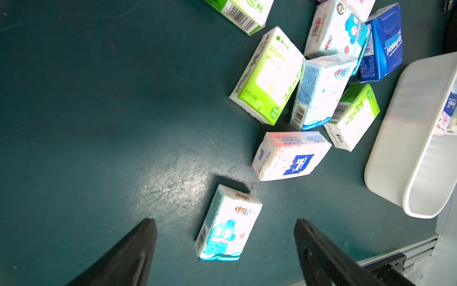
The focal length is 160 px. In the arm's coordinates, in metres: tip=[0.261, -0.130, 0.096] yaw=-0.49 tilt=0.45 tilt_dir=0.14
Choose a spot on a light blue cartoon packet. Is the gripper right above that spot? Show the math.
Light blue cartoon packet: at (234, 211)
Spot straight below the gripper: (197, 173)
Gap right in the image ≈ 0.032 m
Gap up in the image ≈ -0.035 m
Image right, in the arm's axes = (cos(yaw), sin(yaw)) = (cos(-0.49), sin(-0.49)) = (0.882, -0.471)
Image up, in the arm's axes = (-sin(yaw), cos(yaw)) = (0.471, 0.882)
Move = gap right * image right + gap up * image up = 0.032 * (0.882, -0.471) + (-0.035) * (0.471, 0.882) = (0.012, -0.046) m
New position = tip + move = (0.261, -0.130) + (0.012, -0.046) = (0.273, -0.176) m
Length of the move = sqrt(0.012^2 + (-0.046)^2) = 0.048 m
Lined up (within 0.02 m)? 0.048 >= 0.02, so no
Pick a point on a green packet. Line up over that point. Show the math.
Green packet: at (270, 78)
Spot straight below the gripper: (197, 173)
Gap right in the image ≈ 0.067 m
Gap up in the image ≈ 0.091 m
Image right, in the arm's axes = (cos(yaw), sin(yaw)) = (cos(-0.49), sin(-0.49)) = (0.882, -0.471)
Image up, in the arm's axes = (-sin(yaw), cos(yaw)) = (0.471, 0.882)
Move = gap right * image right + gap up * image up = 0.067 * (0.882, -0.471) + 0.091 * (0.471, 0.882) = (0.102, 0.049) m
New position = tip + move = (0.261, -0.130) + (0.102, 0.049) = (0.363, -0.081) m
Length of the move = sqrt(0.102^2 + 0.049^2) = 0.113 m
Lined up already (within 0.02 m)? 0.113 >= 0.02, so no
